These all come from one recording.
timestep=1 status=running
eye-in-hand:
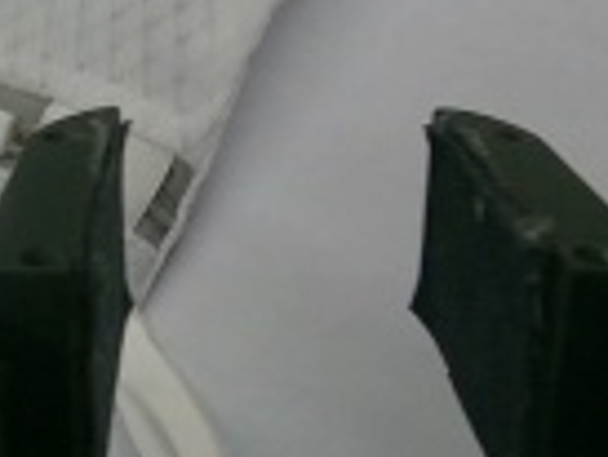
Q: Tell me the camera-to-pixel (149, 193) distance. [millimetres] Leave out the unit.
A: 179
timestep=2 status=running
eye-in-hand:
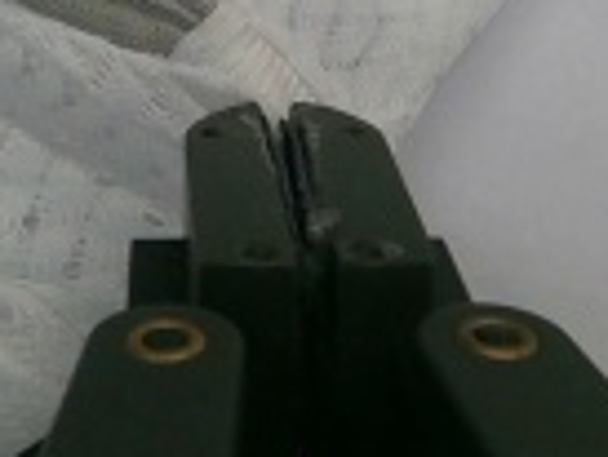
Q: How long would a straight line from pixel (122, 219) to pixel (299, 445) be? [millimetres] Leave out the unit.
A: 48
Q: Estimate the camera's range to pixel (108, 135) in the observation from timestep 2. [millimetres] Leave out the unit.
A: 125
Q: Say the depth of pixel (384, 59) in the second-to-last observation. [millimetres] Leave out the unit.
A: 203
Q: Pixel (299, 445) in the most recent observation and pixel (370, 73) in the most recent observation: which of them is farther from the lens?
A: pixel (370, 73) in the most recent observation
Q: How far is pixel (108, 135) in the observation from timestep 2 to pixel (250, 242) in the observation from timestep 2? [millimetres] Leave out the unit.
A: 50
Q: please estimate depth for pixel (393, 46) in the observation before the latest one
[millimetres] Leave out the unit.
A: 206
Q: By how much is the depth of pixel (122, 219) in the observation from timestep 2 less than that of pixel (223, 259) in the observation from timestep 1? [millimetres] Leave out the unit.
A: 54
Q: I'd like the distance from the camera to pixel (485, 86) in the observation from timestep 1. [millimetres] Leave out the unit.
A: 194
